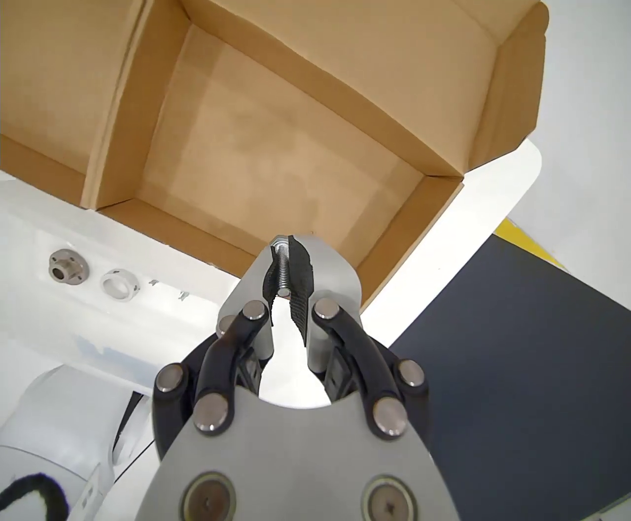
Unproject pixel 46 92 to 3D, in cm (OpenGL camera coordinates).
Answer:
(-28.7, 17.8, -24.2)

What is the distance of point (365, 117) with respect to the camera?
22.9 centimetres

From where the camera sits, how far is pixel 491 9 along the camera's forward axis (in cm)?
23.6

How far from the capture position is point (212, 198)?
295mm

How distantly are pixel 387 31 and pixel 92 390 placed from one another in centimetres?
70.7

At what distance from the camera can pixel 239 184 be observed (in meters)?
0.290

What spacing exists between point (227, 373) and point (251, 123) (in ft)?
0.874

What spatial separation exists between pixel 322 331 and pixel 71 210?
12.66 inches

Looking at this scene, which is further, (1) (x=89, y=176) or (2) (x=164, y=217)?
(2) (x=164, y=217)

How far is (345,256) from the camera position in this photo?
0.329 metres

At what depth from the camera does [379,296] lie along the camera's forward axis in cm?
36.0

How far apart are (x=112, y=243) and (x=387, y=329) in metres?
0.412

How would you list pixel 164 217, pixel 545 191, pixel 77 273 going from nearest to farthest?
pixel 164 217
pixel 77 273
pixel 545 191

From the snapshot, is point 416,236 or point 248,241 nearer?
point 416,236

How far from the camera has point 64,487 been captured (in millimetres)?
317

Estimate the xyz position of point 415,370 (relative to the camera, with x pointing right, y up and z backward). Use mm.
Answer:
(34, -37, -69)

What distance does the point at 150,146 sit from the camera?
271 mm
